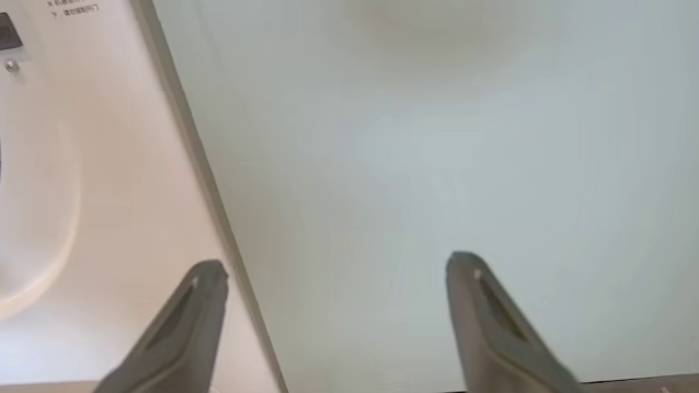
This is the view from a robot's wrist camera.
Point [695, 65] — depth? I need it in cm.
33.2 centimeters
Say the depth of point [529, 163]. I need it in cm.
37.4 centimeters
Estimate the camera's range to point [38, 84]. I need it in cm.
35.3 centimeters
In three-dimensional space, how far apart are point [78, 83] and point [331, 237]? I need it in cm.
20.3 centimeters
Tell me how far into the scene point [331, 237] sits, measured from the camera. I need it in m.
0.413 meters
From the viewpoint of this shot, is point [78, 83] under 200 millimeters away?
No
